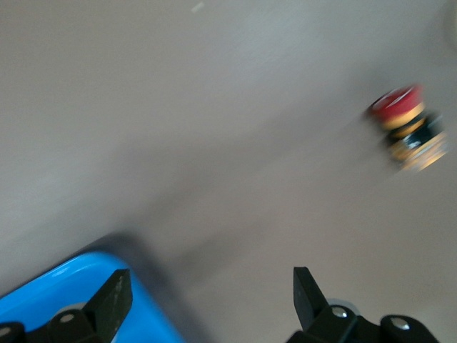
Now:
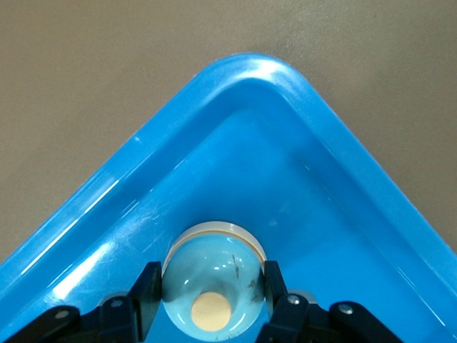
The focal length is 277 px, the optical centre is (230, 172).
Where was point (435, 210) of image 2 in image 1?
[201, 322]
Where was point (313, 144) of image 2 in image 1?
hidden
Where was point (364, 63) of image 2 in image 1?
[173, 249]
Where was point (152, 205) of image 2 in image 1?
[46, 298]
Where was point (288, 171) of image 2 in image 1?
hidden
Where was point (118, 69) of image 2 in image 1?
[35, 226]
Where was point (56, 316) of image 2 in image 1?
on the gripper
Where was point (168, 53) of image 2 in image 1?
[65, 224]
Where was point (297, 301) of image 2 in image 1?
on the gripper
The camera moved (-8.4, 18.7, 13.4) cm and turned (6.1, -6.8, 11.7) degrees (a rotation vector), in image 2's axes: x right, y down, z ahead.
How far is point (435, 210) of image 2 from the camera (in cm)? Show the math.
Same point in image 1: (201, 322)
Lens distortion: small
Without the rotation = (201, 322) rotated by (-6.1, 6.8, -11.7) degrees = (269, 362)
Parallax in x = 269 - 435 = -166 px
Pixels from centre = 269 - 230 = 39 px
Depth = (focal length * move right - pixels from centre * move ahead) / parallax = (277 * (-8.4) - 39 * 13.4) / (-166) = (-2326.8 - 522.6) / (-166) = -2849.4 / (-166) = 17.2 cm
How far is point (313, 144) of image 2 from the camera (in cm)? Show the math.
Same point in image 1: hidden, so can't triangulate
Depth ~ 14.4 cm
